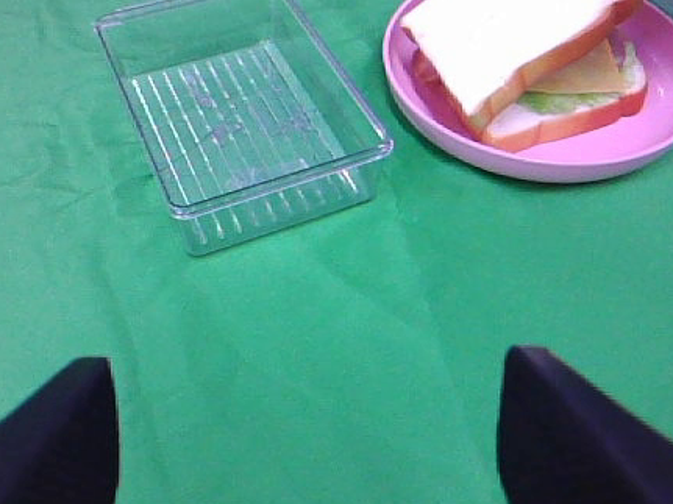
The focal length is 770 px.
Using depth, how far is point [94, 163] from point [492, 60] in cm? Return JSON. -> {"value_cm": 25.8}
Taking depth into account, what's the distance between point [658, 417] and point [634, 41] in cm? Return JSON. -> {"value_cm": 28.8}
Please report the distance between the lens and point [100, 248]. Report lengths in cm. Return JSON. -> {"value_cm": 44.6}
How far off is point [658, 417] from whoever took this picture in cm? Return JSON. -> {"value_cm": 39.6}
